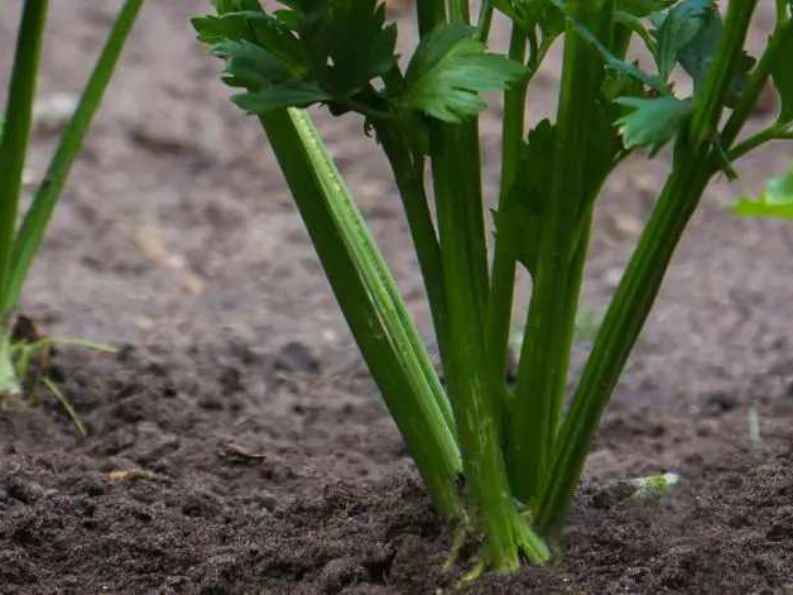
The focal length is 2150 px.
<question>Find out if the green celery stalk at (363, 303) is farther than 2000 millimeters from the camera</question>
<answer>no</answer>
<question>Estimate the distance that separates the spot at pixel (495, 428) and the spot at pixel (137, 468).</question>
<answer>around 234 millimeters</answer>
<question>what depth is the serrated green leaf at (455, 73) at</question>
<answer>around 716 millimeters</answer>
